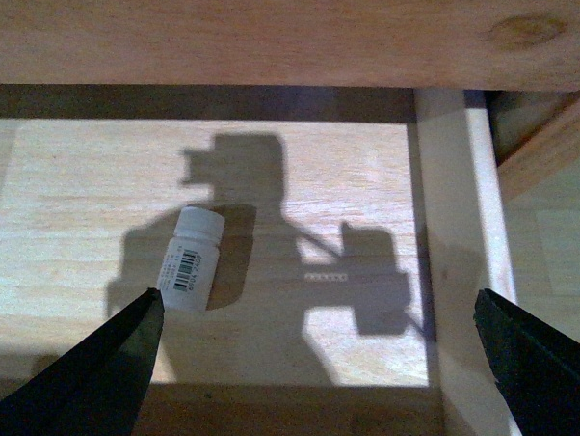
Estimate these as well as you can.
the white medicine bottle at 192,259 depth (from camera): 8.3 inches
camera depth of the point at 224,372: 8.6 inches
distance camera to the point at 512,186: 9.0 inches
the point at 47,348 depth beyond the point at 363,69: 3.4 inches
the point at 341,28 depth value: 4.7 inches
estimated depth of the point at 203,338: 8.9 inches
3D distance between the white medicine bottle at 192,259 and the point at 355,211: 4.2 inches
